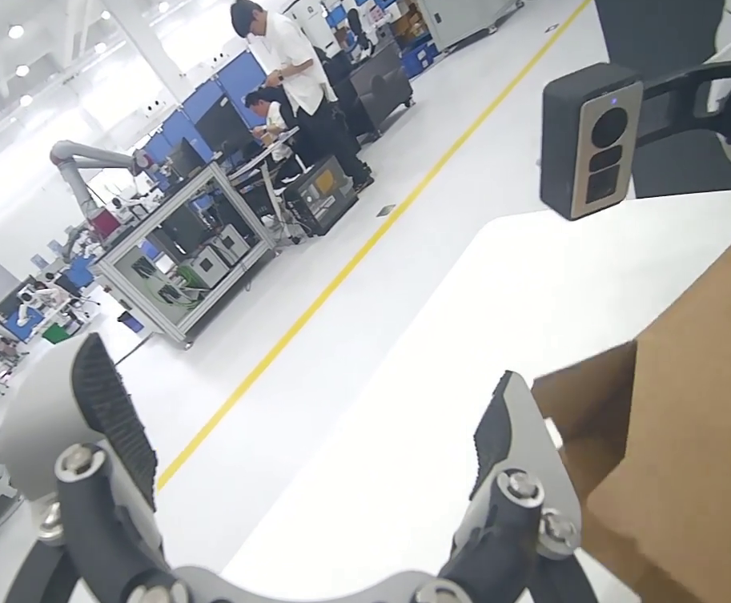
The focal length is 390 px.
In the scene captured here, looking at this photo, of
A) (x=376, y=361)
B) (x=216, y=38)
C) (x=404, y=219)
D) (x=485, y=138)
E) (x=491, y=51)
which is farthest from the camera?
(x=216, y=38)

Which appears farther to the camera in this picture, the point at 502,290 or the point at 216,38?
the point at 216,38

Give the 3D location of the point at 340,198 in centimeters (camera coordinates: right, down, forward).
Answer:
(-20.4, -82.7, 321.1)

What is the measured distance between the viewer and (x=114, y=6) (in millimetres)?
5298

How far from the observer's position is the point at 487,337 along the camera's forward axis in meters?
0.523

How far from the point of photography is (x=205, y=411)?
79.12 inches

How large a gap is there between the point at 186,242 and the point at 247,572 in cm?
341.4

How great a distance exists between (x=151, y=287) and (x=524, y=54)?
382.5cm

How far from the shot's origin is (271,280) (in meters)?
2.979

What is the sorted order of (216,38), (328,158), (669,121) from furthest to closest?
1. (216,38)
2. (328,158)
3. (669,121)

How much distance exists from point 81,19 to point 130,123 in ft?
5.606

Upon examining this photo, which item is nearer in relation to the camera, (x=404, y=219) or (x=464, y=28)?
(x=404, y=219)

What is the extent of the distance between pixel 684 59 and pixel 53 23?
834.5cm

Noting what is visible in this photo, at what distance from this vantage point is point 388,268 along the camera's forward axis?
218.7 cm

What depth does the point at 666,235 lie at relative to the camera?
0.504 meters

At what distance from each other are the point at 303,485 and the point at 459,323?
1.023ft

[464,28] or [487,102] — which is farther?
[464,28]

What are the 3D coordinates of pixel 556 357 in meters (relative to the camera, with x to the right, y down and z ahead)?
(0.209, 0.062, 0.449)

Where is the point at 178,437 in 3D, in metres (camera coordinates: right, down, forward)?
(-1.042, 0.759, 1.949)

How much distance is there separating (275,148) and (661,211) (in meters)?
3.092

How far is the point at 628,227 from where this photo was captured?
546 mm

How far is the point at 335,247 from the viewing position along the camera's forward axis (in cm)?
279.7

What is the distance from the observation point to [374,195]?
314.1 cm
